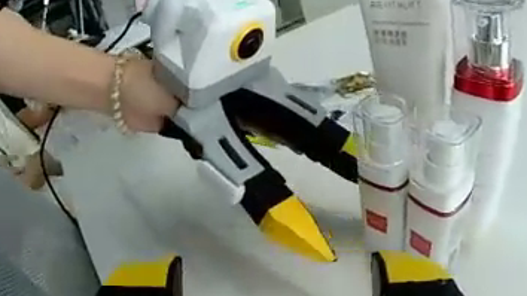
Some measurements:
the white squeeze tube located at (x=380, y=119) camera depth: 0.142 m
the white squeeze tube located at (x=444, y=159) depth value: 0.122 m
